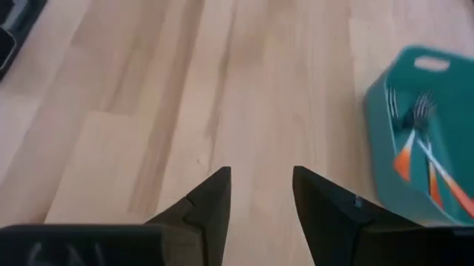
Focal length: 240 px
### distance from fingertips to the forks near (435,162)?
Approximately 309 mm.

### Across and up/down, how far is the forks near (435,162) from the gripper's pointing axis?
239 mm to the right, then 84 mm down.

